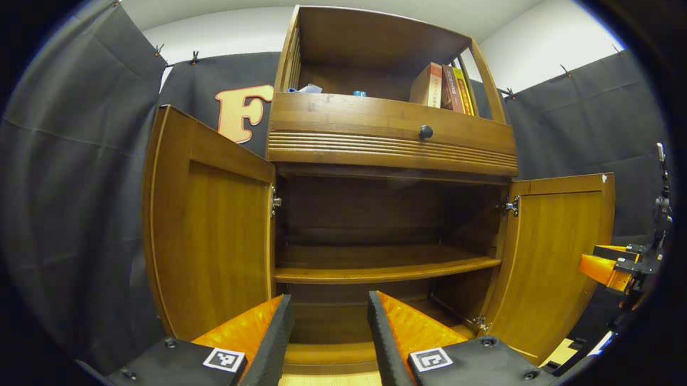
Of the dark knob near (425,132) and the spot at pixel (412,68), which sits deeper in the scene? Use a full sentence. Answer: Looking at the dark knob near (425,132) and the spot at pixel (412,68), the one further back is the spot at pixel (412,68).
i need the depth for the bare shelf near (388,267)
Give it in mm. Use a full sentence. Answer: The range from the camera to the bare shelf near (388,267) is 465 mm.
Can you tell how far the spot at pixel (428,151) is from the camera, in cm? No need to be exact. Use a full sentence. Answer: Looking through the camera, the spot at pixel (428,151) is about 41 cm away.
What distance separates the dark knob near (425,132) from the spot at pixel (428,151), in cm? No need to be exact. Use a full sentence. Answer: From the dark knob near (425,132) to the spot at pixel (428,151) it is 4 cm.
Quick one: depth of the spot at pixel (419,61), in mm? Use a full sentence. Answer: Looking through the camera, the spot at pixel (419,61) is about 738 mm away.
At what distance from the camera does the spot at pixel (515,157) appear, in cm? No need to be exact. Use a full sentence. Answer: The camera sees the spot at pixel (515,157) at a depth of 44 cm.
